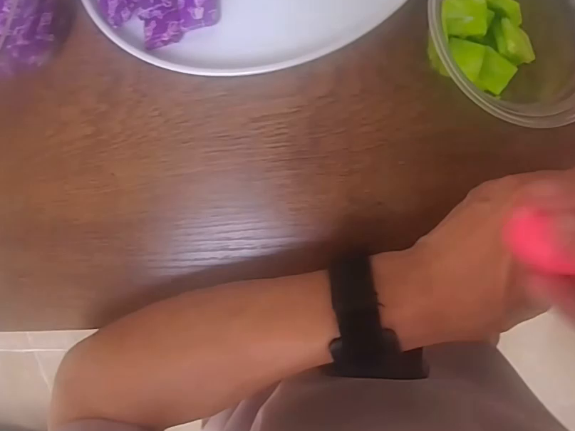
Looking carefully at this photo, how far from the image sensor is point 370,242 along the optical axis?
0.271 meters

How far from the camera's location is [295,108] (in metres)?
0.252

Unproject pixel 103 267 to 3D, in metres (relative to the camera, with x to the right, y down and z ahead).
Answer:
(-0.127, 0.032, 0.278)

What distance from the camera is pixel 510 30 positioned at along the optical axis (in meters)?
0.202

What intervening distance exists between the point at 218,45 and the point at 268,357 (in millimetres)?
167

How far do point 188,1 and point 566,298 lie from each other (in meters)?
0.236

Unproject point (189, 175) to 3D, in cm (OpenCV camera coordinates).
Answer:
(-6.1, -2.4, 26.4)

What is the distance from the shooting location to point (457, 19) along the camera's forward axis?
20.5cm

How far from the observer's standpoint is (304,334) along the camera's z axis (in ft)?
0.709

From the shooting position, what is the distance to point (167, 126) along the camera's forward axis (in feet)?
0.848

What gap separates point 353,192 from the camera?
261 mm

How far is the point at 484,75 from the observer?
0.217 meters

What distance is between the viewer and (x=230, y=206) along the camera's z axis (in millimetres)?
265

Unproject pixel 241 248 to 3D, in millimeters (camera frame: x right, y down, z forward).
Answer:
(-29, 20, 271)

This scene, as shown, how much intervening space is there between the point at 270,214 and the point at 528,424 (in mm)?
240
